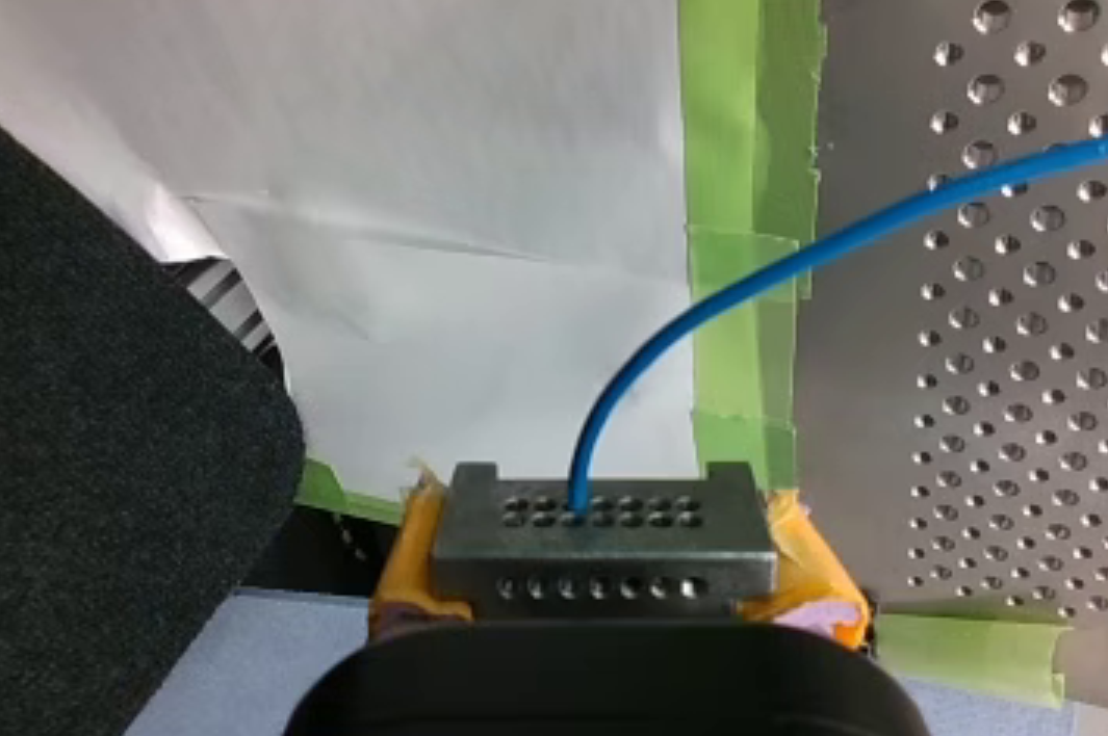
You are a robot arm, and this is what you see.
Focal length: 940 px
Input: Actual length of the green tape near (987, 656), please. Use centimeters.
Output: I'd say 7.5cm.
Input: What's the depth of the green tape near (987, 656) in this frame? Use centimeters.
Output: About 41.2cm.
